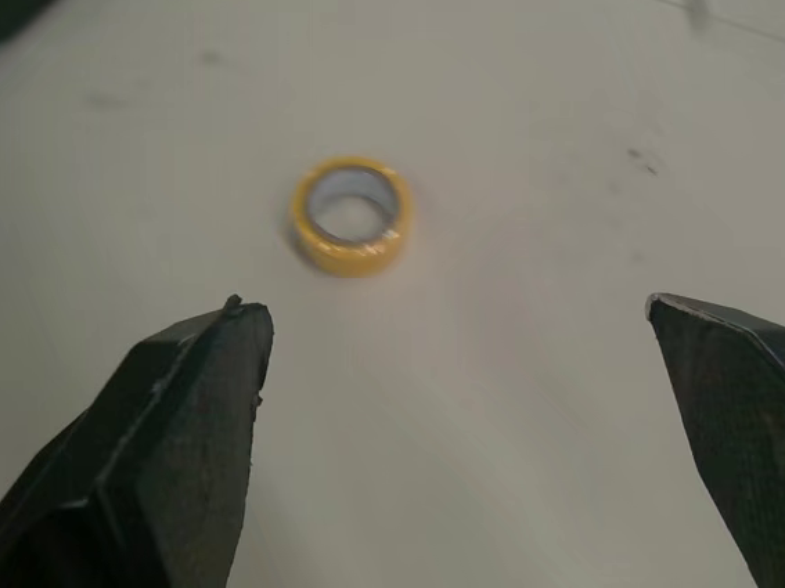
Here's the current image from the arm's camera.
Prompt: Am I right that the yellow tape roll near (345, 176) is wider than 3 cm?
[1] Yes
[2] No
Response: 1

